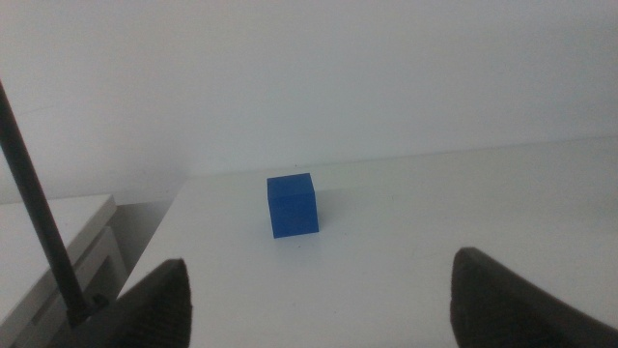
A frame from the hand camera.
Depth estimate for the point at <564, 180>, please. around 54.2 centimeters
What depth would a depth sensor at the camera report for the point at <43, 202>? around 43.0 centimeters
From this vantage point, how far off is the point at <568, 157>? around 60.1 centimeters
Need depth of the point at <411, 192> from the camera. around 55.8 centimeters
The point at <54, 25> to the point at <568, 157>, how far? around 70.8 centimeters
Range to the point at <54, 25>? around 57.4 centimeters
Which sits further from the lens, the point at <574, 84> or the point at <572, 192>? the point at <574, 84>
